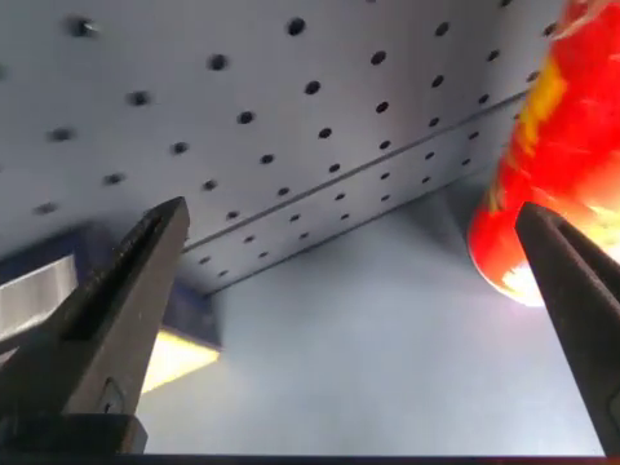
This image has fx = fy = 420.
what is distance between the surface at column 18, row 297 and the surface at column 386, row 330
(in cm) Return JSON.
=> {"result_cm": 15.8}
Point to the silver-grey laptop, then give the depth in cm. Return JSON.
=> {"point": null, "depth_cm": null}
